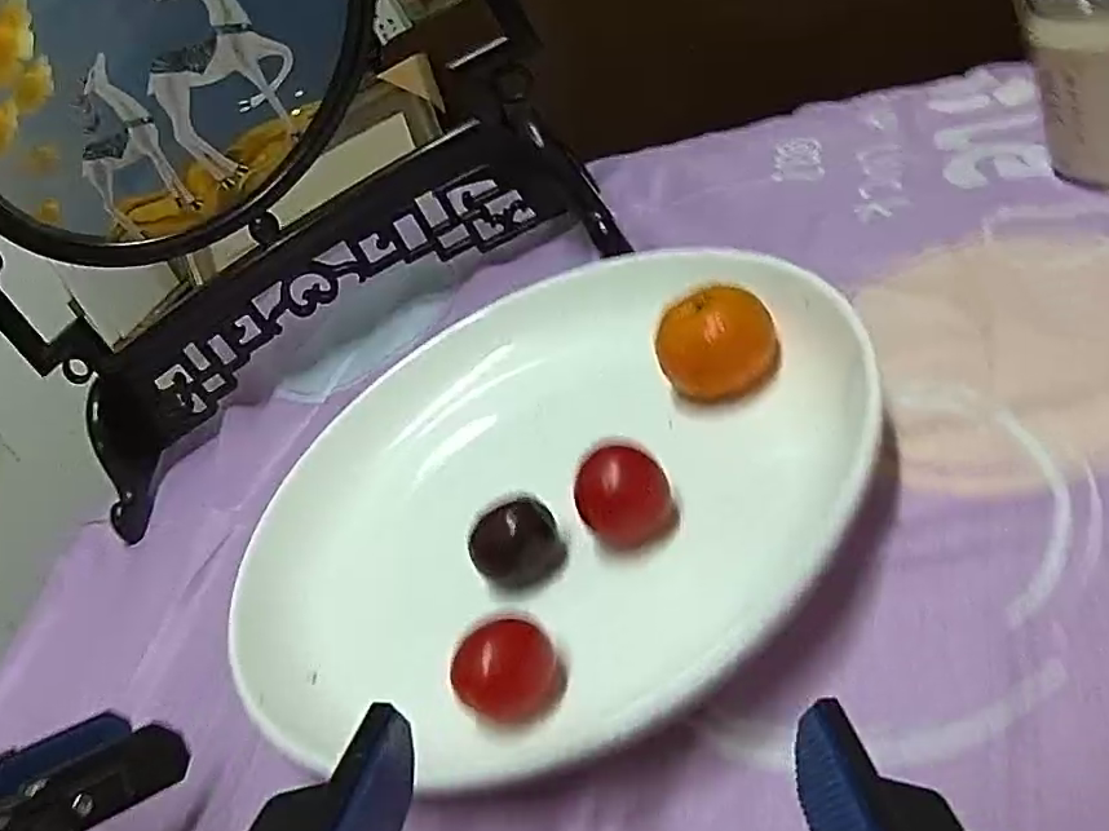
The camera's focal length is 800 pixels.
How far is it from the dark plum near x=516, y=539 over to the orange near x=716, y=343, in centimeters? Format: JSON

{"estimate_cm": 10.1}

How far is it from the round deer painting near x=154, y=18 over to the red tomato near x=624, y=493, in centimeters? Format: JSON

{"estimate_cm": 39.8}

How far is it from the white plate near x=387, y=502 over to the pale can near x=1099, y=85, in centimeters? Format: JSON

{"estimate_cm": 37.6}

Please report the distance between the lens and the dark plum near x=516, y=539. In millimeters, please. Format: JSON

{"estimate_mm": 261}

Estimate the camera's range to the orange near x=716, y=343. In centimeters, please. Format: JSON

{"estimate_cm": 28.2}

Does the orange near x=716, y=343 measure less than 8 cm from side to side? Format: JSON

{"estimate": true}

